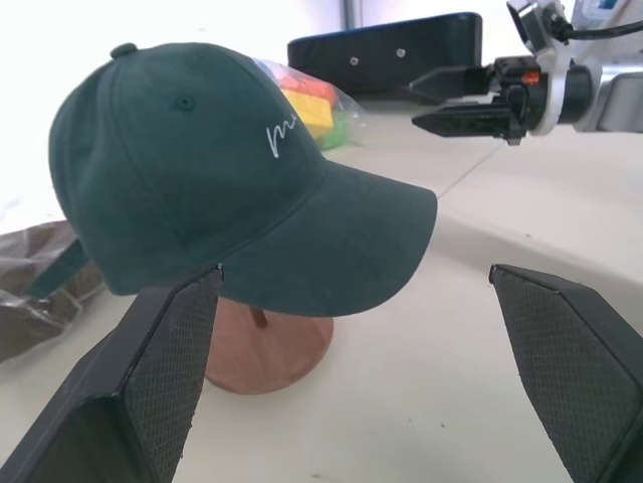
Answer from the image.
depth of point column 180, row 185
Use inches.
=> Approximately 7.6 in.
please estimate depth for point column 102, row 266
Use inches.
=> Roughly 8.3 in from the viewpoint.
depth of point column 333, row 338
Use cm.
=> Somewhere near 37.0 cm.
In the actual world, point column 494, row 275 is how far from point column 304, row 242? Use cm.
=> Somewhere around 13.1 cm.
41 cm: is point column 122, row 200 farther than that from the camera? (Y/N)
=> N
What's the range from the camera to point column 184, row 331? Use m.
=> 0.076 m or so.
